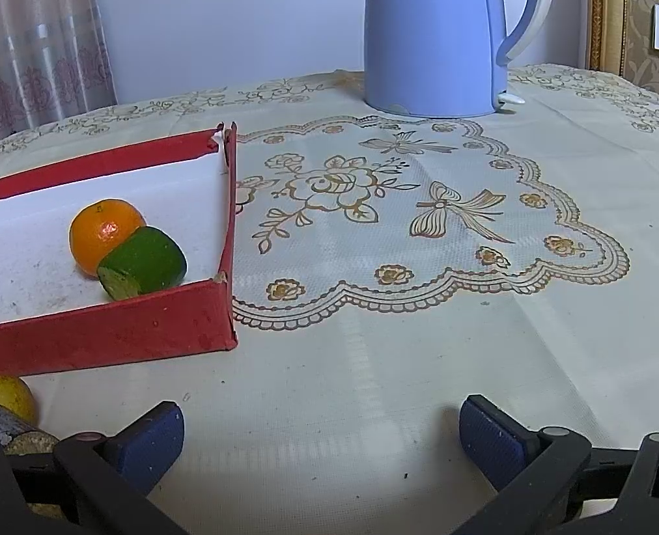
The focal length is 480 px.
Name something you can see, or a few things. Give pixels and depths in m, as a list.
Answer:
- blue kettle (432, 8): 0.395 m

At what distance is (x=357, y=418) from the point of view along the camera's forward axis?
0.520 ft

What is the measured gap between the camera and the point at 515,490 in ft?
0.22

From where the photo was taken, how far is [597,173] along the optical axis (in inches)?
12.54

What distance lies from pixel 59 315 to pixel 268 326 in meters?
0.09

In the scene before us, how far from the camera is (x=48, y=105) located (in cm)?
107.4

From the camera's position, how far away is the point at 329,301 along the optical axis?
0.705 feet

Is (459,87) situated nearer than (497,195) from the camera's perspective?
No

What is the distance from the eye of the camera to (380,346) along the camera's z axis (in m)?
0.19

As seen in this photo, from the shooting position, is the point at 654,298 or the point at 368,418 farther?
the point at 654,298

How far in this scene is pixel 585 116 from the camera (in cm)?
44.0

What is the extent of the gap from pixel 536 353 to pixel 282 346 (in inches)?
3.97

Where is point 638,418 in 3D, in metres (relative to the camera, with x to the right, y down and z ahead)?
(0.110, 0.052, 0.141)

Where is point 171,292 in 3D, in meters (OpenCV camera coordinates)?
(-0.057, 0.009, 0.168)

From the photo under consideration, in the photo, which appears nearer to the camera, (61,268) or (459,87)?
(61,268)

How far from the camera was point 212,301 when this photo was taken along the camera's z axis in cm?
17.4

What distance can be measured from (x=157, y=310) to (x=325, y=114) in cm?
33.7

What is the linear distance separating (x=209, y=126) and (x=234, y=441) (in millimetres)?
373
